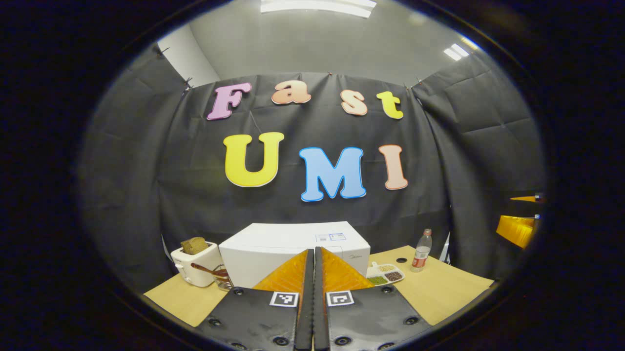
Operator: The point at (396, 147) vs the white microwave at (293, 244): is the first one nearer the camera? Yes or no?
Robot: no
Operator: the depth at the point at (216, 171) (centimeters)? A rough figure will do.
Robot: 73
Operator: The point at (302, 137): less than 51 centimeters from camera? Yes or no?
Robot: no
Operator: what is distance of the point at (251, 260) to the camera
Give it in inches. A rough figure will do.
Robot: 14
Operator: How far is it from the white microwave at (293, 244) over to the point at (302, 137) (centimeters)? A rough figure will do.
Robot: 64
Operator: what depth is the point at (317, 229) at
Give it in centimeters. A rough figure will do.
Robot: 55
